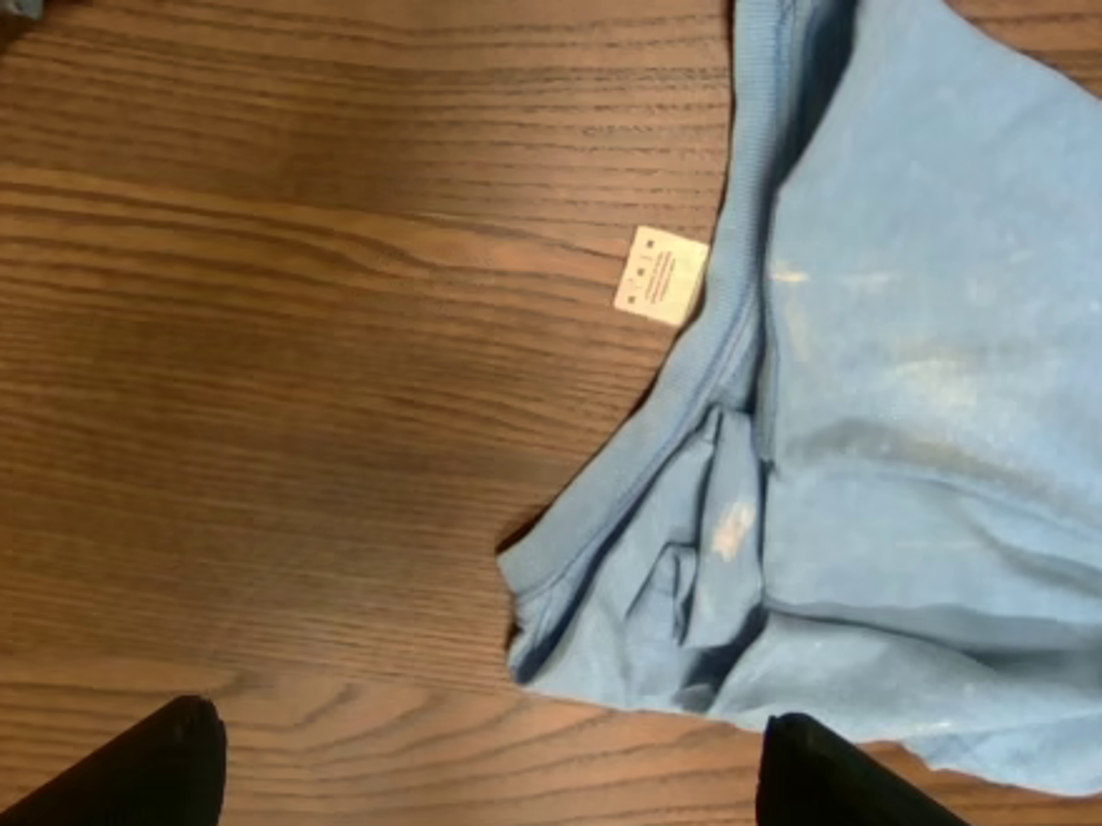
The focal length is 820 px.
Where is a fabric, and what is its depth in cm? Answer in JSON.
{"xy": [1005, 425], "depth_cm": 26.8}
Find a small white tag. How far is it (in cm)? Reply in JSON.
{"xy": [663, 272], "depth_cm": 25.1}
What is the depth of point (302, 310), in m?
0.252
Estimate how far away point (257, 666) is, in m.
0.290
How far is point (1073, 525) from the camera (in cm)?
27.8
